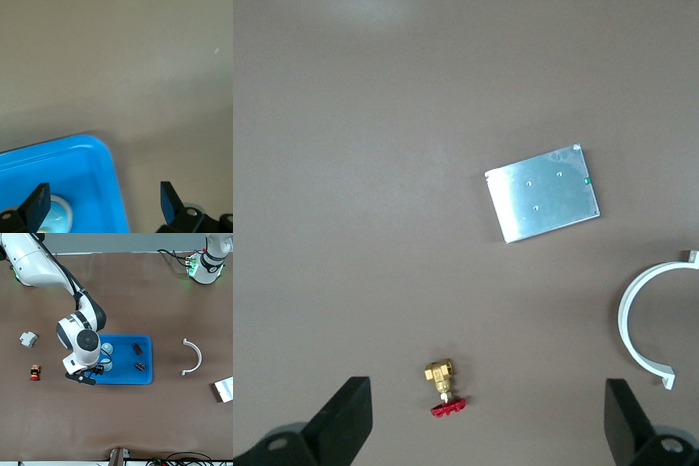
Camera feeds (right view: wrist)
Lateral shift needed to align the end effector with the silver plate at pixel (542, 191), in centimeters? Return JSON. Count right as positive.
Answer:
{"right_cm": 4.9}
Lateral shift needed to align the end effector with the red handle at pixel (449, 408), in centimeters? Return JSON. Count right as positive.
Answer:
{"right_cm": -8.1}
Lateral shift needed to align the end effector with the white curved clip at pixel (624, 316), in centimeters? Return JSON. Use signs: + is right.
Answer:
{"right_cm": 16.5}
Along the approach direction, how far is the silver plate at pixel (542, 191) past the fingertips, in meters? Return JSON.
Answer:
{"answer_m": 0.369}
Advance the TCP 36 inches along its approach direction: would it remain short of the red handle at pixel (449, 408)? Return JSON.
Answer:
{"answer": false}
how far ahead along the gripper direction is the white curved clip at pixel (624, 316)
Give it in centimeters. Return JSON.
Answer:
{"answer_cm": 38.1}
